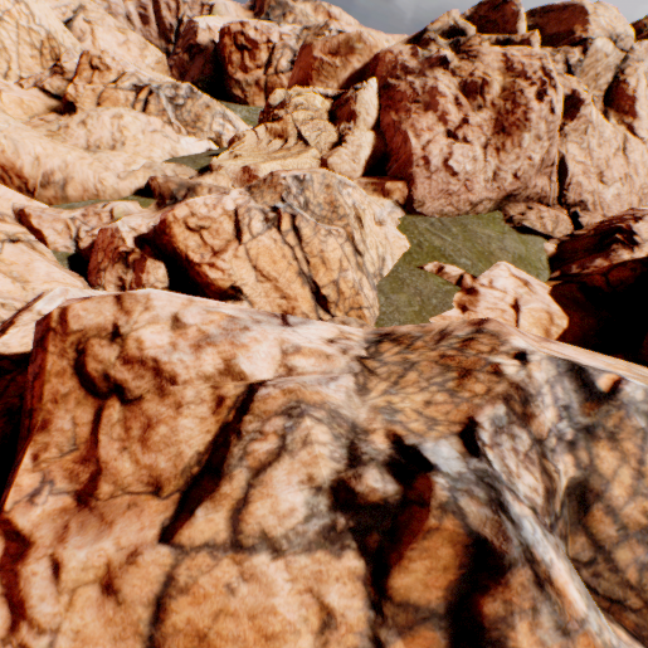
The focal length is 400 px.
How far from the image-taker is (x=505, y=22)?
18604 mm

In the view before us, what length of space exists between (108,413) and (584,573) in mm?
5666

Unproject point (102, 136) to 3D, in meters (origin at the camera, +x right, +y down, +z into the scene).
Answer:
(-8.40, -7.04, 15.09)

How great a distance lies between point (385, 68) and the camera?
17715 millimetres

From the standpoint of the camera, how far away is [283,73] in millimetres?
66317

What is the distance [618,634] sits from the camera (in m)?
3.90

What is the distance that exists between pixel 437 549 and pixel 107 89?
1449 inches

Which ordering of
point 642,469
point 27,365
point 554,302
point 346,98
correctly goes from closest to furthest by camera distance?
point 642,469 → point 27,365 → point 554,302 → point 346,98

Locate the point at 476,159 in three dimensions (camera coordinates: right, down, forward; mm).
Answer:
(5218, -5670, 14753)

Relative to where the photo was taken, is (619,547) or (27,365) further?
(27,365)

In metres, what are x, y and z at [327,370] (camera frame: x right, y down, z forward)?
(0.03, 0.62, 5.26)

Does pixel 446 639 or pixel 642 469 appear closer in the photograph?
pixel 446 639

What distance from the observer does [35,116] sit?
2989cm

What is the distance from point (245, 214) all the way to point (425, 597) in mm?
8925

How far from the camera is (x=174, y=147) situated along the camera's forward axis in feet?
56.2

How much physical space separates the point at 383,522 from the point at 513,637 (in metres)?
1.26

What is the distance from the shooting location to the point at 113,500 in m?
4.24

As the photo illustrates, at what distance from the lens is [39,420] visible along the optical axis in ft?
16.8

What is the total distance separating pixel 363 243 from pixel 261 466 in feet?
29.0

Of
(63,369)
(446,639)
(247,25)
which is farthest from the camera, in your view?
(247,25)

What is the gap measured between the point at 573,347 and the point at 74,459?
24.8 ft

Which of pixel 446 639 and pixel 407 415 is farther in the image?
pixel 407 415

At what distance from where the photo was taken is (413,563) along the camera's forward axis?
348 centimetres
